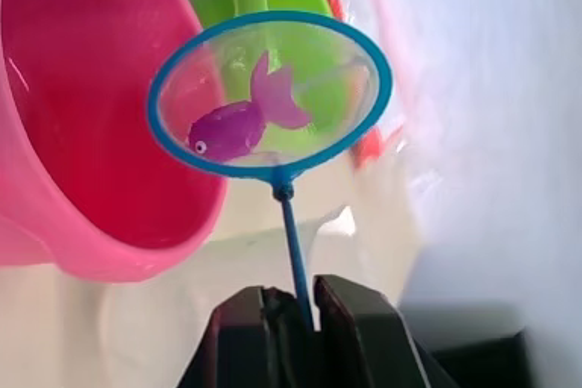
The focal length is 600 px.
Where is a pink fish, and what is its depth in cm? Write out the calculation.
Pixel: (225, 135)
Endpoints: (214, 160), (291, 83)
Span in the image = sqrt((291 - 214)^2 + (160 - 83)^2) = 109 px
True span ≈ 3.4 cm
Distance from the camera = focal length * true span / span in the image = 600 * 3.4 / 109 = 18.7 cm
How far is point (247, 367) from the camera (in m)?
0.068
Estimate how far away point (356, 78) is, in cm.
18.3
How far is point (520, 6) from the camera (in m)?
0.686
